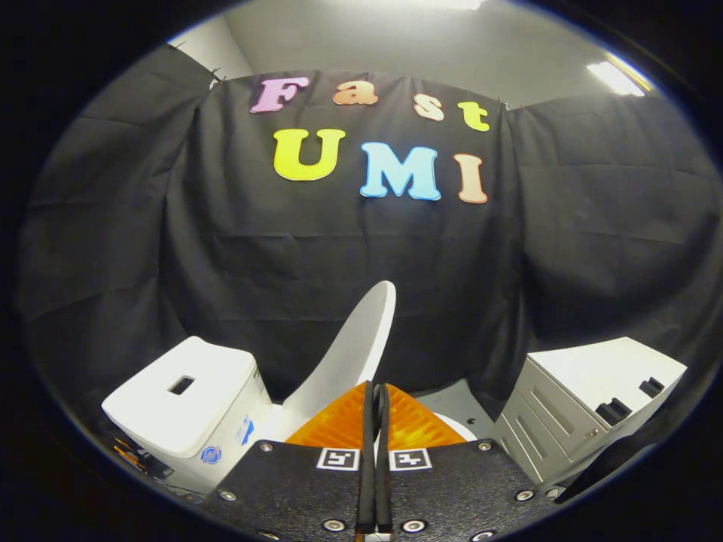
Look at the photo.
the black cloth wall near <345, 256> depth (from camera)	98cm
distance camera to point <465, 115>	98cm
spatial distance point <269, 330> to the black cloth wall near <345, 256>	50cm
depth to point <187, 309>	83cm
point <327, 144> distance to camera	91cm
